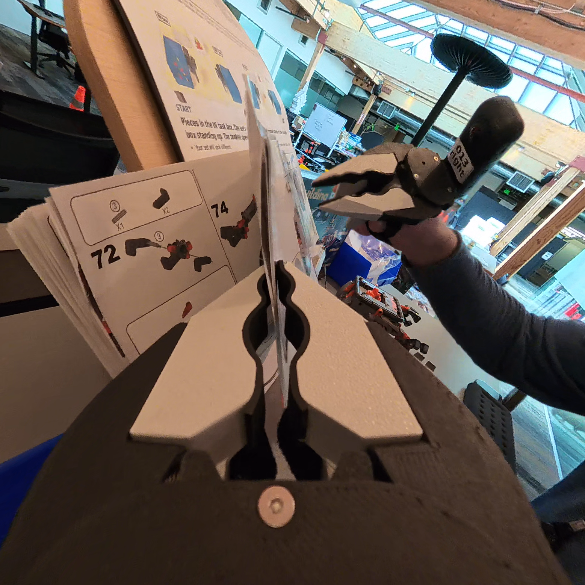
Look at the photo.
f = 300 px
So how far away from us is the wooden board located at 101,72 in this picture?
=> Around 12.5 cm.
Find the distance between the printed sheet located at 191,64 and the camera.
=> It's roughly 18.9 cm from the lens.
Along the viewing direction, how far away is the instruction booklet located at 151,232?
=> About 13.0 cm from the camera.
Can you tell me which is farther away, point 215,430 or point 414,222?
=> The farther one is point 414,222.
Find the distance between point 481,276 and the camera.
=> About 46.2 cm.
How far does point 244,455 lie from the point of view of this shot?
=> It's roughly 32.0 cm from the lens.
